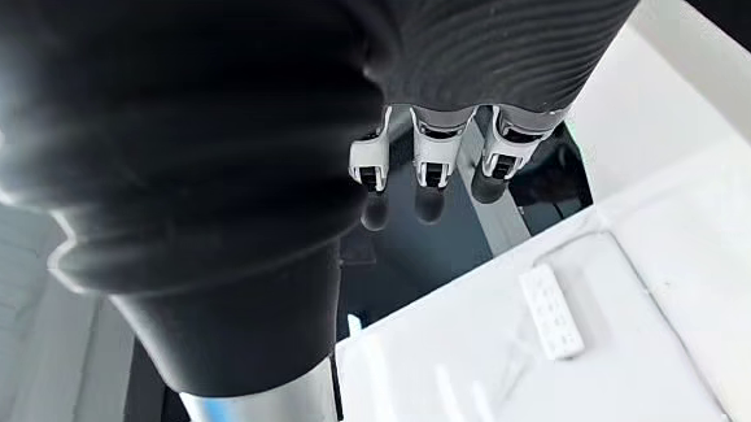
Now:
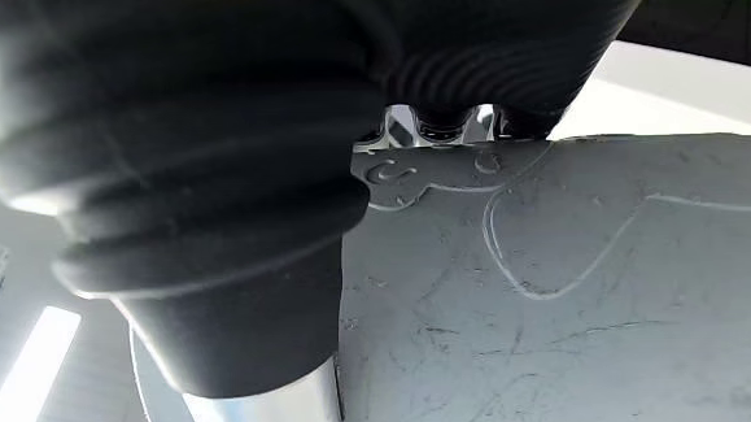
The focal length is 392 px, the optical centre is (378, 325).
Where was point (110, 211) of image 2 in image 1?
on the gripper
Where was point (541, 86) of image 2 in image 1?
on the gripper
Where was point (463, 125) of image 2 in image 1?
on the gripper
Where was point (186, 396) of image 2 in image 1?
on the gripper
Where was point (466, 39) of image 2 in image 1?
on the gripper
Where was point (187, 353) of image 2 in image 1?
on the gripper
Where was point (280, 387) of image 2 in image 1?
on the gripper
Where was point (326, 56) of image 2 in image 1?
on the gripper
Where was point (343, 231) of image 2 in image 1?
on the gripper
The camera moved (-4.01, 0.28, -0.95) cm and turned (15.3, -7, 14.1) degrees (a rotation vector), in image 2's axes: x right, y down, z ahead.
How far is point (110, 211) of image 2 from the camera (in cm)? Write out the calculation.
Match in image 1: it moves with the camera, so can't triangulate
Depth ≈ 4.6 cm
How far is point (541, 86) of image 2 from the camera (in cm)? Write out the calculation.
Match in image 1: it moves with the camera, so can't triangulate
Depth ≈ 7.5 cm
